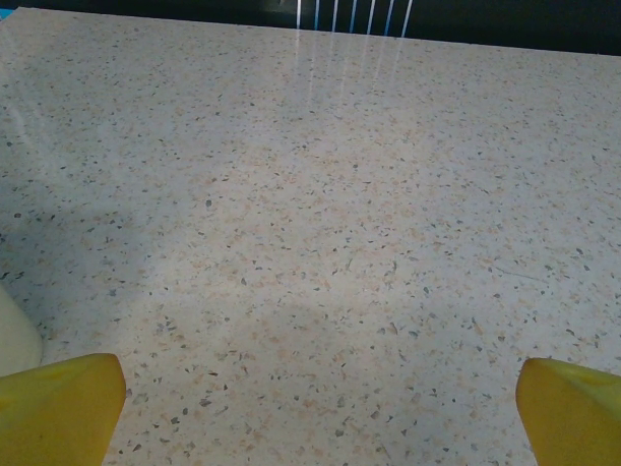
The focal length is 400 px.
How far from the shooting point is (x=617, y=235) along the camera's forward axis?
231mm

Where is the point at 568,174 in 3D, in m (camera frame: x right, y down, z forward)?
(0.176, -0.040, 0.266)

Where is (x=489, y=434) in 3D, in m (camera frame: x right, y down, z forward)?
(0.070, 0.079, 0.153)

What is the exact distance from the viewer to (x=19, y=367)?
14.7cm

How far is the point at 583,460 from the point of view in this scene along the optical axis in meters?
0.071

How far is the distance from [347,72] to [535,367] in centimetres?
30.1

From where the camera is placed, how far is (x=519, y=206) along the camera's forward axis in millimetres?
242

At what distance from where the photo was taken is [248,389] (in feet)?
0.519

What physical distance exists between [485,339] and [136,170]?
0.212 m

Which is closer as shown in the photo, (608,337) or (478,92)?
(608,337)

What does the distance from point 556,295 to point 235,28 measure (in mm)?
350

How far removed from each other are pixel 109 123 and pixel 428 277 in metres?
0.228

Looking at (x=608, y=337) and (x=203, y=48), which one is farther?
(x=203, y=48)

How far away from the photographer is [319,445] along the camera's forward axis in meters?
0.147

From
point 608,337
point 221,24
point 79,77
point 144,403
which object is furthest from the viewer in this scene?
point 221,24

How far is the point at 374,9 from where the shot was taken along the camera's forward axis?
396 mm

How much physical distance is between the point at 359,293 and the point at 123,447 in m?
0.115

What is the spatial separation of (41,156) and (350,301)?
0.206m

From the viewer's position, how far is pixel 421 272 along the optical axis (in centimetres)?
20.3

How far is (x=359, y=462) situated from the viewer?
0.472 ft

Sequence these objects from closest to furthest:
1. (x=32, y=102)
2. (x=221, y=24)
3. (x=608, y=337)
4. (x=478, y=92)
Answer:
(x=608, y=337), (x=32, y=102), (x=478, y=92), (x=221, y=24)

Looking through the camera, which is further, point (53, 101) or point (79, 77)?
point (79, 77)

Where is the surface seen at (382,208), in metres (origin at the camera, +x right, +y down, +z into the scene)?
(0.042, -0.015, 0.232)
